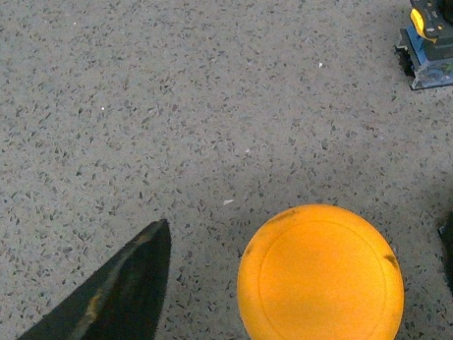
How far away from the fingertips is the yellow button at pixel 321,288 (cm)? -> About 1.9 cm
